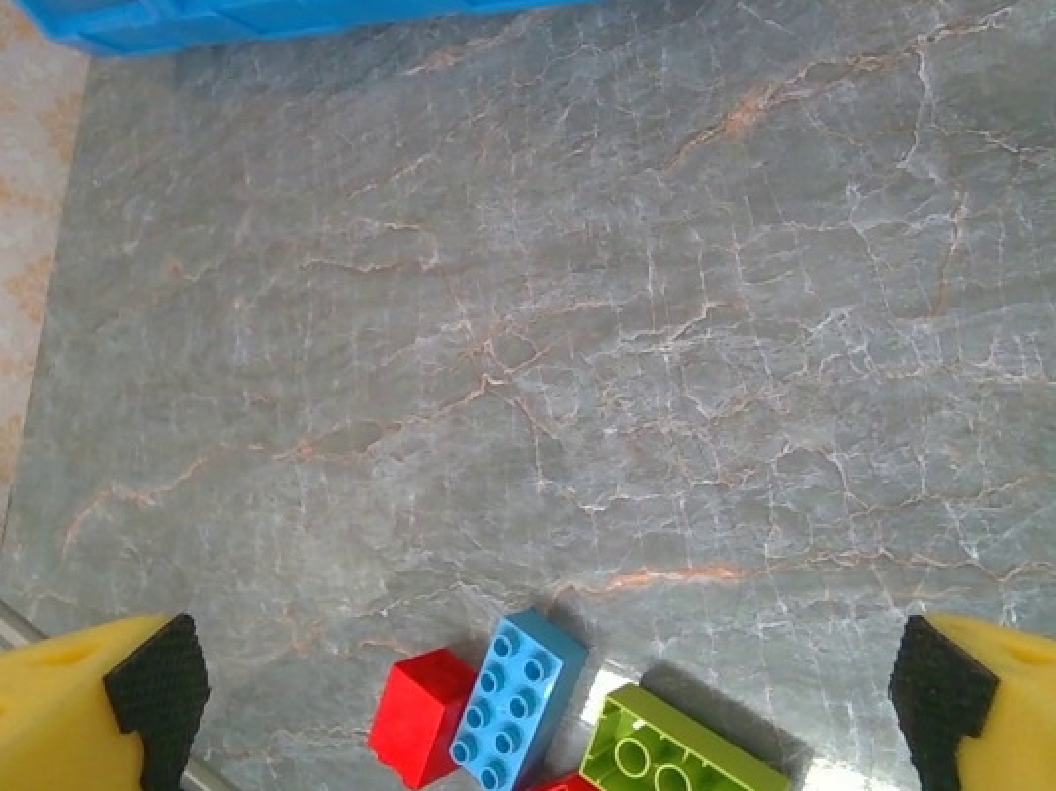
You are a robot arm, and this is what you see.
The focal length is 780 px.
Prompt: Looking at the picture, what's the actual width of the blue lego at column 519, row 703?
Response: about 3.6 cm

Prompt: What would a ruler say the blue lego at column 519, row 703 is, lengthwise?
Response: about 6.6 cm

Prompt: Tell me the distance from the viewpoint to the yellow-green lego at column 685, row 784.
Response: about 26.1 cm

